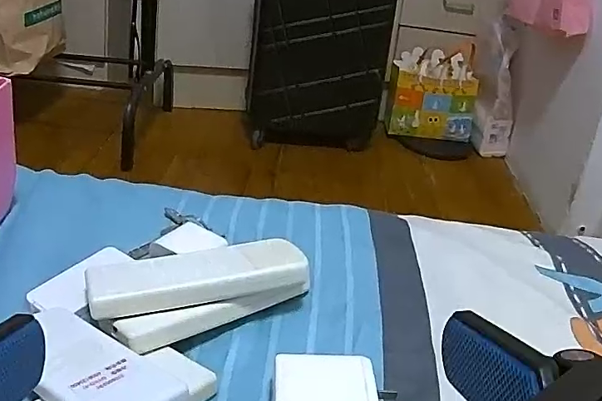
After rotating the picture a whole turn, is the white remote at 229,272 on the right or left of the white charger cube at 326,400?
left
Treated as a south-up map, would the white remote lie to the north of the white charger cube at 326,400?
no
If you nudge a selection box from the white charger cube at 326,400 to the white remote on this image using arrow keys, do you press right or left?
left
